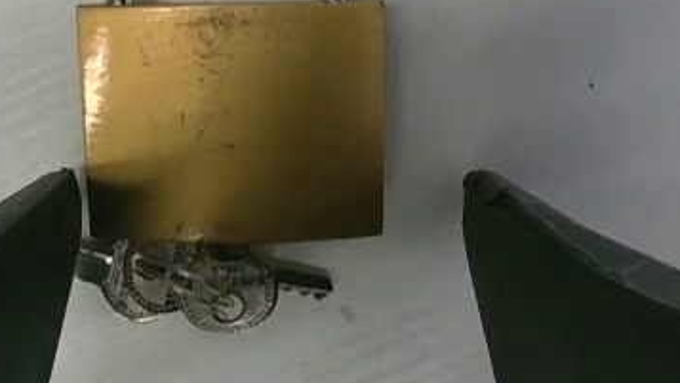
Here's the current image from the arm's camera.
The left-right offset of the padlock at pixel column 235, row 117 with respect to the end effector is 0.6 cm left.
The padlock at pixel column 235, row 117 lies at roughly 13.7 cm from the camera.
